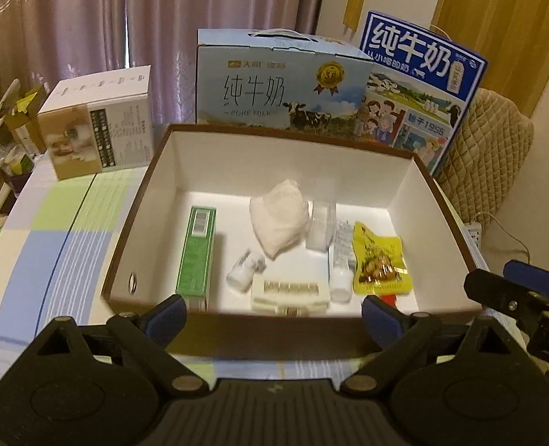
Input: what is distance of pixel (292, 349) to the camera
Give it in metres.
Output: 0.252 metres.
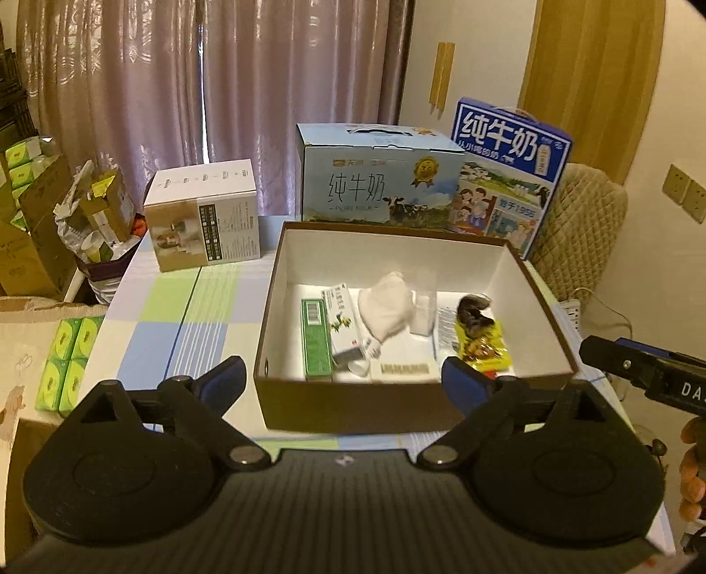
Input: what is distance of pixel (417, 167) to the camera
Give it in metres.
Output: 0.508 metres.
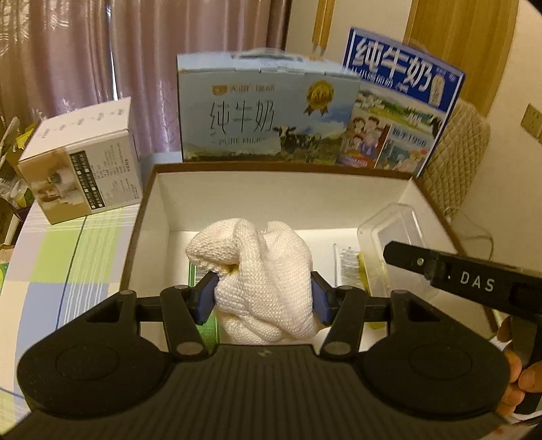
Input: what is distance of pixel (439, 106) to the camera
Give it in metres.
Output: 0.354 metres.
